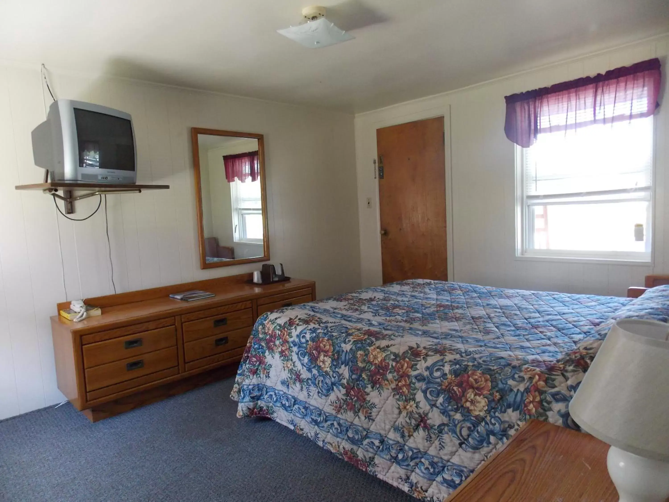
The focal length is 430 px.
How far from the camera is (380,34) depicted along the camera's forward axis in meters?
2.64

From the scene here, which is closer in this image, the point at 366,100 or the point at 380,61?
the point at 380,61

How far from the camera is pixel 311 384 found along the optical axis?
6.91 ft

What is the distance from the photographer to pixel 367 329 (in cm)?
208

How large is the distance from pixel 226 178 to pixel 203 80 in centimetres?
79

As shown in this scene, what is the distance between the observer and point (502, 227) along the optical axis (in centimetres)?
377

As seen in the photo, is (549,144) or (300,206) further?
(300,206)

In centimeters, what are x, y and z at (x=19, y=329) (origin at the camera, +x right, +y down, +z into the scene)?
(-201, 50, 277)

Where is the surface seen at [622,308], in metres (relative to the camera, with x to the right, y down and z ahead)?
(1.37, 0.27, 2.07)

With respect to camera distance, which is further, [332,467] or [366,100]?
[366,100]

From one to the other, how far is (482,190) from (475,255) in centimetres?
59

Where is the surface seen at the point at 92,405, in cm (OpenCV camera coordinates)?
(-143, 91, 255)

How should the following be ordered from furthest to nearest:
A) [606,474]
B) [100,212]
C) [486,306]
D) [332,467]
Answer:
[100,212] → [486,306] → [332,467] → [606,474]

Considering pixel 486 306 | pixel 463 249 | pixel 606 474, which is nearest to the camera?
pixel 606 474

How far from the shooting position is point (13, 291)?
2742 millimetres

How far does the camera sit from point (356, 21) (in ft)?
8.07

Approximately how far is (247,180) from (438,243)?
1917mm

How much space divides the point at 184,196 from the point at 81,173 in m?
1.03

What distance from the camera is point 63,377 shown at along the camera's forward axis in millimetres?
2725

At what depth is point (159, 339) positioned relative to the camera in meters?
2.82

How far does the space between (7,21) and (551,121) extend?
3.54 metres

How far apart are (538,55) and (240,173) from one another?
8.27 feet

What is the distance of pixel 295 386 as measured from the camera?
2.20 m
